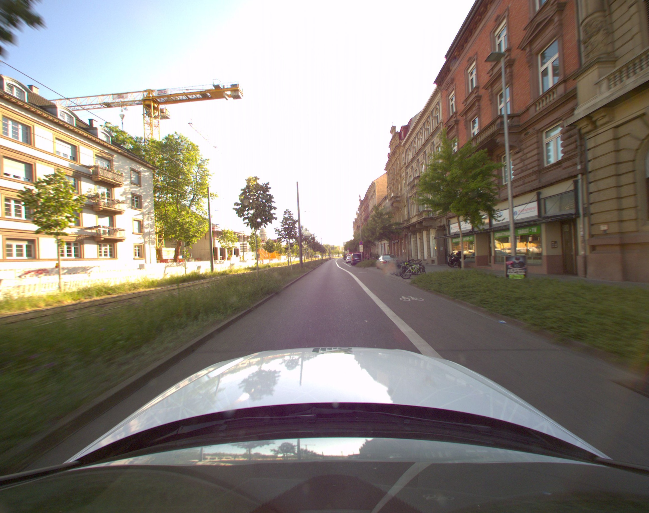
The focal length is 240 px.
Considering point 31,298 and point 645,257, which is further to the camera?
point 31,298

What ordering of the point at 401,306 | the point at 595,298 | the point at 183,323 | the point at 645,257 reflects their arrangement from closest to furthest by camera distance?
1. the point at 595,298
2. the point at 183,323
3. the point at 401,306
4. the point at 645,257

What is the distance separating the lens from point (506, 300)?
5989mm

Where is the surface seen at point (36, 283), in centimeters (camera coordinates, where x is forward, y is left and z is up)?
(1166, 1405, -136)

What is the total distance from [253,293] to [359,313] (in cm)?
365

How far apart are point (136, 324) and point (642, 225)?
1475 cm

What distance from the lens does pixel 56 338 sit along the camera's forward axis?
3.37 metres

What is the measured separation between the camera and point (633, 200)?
8.40m

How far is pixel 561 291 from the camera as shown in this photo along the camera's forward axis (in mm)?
5529

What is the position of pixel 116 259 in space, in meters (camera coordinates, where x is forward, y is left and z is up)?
(28.05, 24.56, -0.46)

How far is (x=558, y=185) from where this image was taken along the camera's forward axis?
437 inches

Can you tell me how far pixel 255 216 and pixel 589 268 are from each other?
45.7 ft

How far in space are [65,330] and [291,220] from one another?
724 inches

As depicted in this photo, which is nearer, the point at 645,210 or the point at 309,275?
the point at 645,210

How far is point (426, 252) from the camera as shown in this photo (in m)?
27.8

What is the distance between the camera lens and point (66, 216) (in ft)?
38.2

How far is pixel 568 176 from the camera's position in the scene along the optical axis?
10.4 meters

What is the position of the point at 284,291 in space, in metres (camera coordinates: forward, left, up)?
(10.17, 1.85, -1.49)

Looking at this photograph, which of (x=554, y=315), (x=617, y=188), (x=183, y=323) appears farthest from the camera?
(x=617, y=188)

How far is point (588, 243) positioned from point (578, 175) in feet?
9.27

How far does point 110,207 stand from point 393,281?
107ft

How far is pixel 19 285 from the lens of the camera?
11.0 metres
